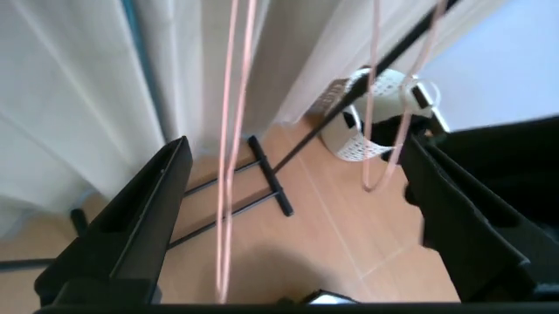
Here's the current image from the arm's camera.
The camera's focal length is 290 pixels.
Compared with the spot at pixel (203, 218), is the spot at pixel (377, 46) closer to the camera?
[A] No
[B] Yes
[B]
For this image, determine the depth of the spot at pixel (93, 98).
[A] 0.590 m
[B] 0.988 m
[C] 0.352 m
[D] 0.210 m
[A]
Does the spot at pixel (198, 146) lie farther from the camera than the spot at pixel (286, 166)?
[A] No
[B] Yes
[A]
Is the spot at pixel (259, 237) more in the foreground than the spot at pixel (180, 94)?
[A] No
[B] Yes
[A]
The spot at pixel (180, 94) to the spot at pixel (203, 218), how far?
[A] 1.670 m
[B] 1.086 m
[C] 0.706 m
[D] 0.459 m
[C]
